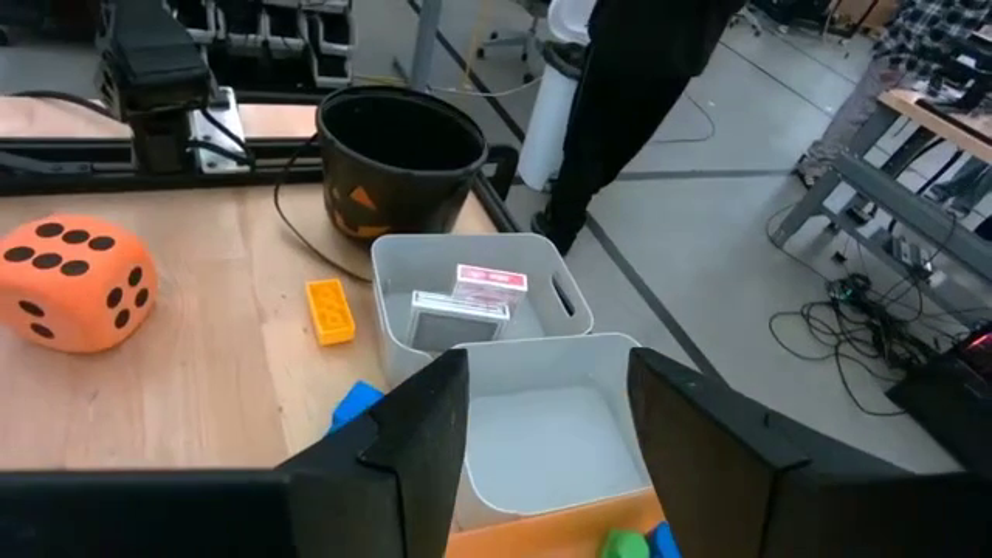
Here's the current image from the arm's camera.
> How far is it from the fingertips to the grey bin at [414, 258]? (Unit: cm)
I estimate 40.4 cm.
